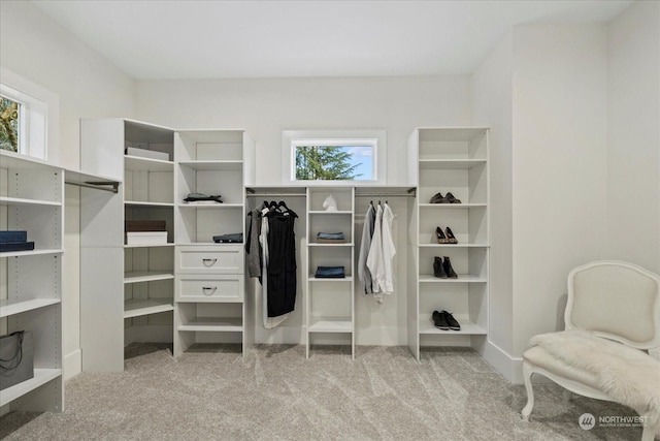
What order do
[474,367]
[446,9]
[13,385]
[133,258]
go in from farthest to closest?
[133,258] > [474,367] > [446,9] > [13,385]

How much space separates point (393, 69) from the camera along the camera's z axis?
333cm

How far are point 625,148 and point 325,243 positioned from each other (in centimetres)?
250

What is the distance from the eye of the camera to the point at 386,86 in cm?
348

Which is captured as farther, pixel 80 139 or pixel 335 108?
pixel 335 108

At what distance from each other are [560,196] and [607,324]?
98 centimetres

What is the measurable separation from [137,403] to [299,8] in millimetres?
3101

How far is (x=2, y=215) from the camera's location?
2104 mm

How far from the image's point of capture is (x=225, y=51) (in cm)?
298

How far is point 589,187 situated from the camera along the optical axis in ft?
8.48

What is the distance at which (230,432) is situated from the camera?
1.99 meters

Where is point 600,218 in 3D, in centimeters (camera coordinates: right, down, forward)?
(217, -2, 258)

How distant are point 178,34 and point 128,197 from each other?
66.2 inches

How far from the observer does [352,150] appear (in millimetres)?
3586

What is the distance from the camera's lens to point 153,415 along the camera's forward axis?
7.09 feet

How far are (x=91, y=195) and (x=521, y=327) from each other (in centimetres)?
373

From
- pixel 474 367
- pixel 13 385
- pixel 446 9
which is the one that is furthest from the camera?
pixel 474 367

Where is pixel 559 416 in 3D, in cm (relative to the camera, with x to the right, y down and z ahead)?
(151, 129, 212)

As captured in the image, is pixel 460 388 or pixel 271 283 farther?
pixel 271 283

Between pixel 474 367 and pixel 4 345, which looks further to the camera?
pixel 474 367

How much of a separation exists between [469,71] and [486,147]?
94cm

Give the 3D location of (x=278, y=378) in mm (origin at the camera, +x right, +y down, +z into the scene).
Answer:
(-425, 1314, 2686)

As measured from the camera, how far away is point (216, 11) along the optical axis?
7.98ft
